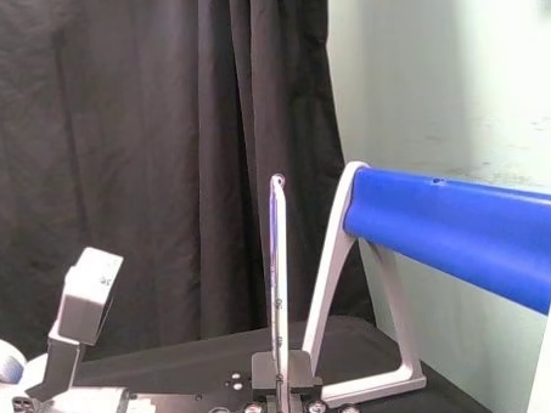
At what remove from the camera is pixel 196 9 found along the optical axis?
1.058 m

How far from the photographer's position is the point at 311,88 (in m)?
1.023

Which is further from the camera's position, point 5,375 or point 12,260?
point 12,260

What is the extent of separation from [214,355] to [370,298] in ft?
1.685

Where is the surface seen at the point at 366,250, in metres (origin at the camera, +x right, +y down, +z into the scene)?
(0.209, 0.102, 1.121)

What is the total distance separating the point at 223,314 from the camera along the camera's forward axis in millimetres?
1069

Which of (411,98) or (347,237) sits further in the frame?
(411,98)

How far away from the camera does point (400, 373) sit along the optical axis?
58.3 cm

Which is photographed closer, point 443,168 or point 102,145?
point 443,168

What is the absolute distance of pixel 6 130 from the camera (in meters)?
1.165

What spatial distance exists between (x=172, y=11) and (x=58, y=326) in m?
0.979

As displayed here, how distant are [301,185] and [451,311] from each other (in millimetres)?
413

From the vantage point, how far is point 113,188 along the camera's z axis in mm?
1174

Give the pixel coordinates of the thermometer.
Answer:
(277, 258)

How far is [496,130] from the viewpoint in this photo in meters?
0.834

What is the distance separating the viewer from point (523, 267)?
0.299 metres

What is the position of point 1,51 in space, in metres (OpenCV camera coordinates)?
(-0.678, -0.384, 1.136)

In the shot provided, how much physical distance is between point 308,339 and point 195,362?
21.0cm
